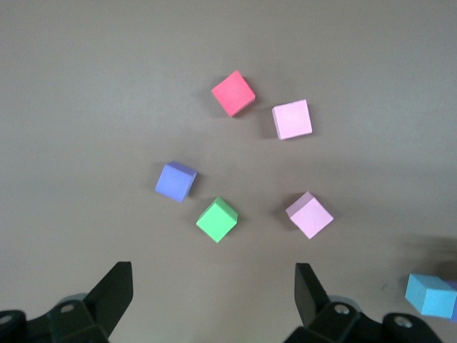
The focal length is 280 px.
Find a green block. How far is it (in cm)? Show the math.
Position in the image: (218, 219)
Edges: (206, 209), (229, 230)
Size in the image = √((229 − 206)² + (230 − 209)²) = 31 px
Real size ≈ 6.2 cm
Depth = focal length × real size / size in the image = 280 × 6.2 / 31 = 56.0 cm
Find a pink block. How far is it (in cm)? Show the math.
Position in the image: (233, 93)
Edges: (220, 104), (247, 83)
Size in the image = √((247 − 220)² + (104 − 83)²) = 34 px
Real size ≈ 6.4 cm
Depth = focal length × real size / size in the image = 280 × 6.4 / 34 = 52.7 cm
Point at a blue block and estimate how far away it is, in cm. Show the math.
Position in the image: (176, 178)
Edges: (168, 196), (182, 165)
Size in the image = √((182 − 168)² + (196 − 165)²) = 34 px
Real size ≈ 7.1 cm
Depth = focal length × real size / size in the image = 280 × 7.1 / 34 = 58.5 cm
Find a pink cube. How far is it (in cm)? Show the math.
Position in the image: (307, 214)
Edges: (296, 201), (321, 229)
Size in the image = √((321 − 296)² + (229 − 201)²) = 38 px
Real size ≈ 7.5 cm
Depth = focal length × real size / size in the image = 280 × 7.5 / 38 = 55.3 cm
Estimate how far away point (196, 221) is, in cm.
62.5
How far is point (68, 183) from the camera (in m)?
0.633
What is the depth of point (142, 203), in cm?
63.0
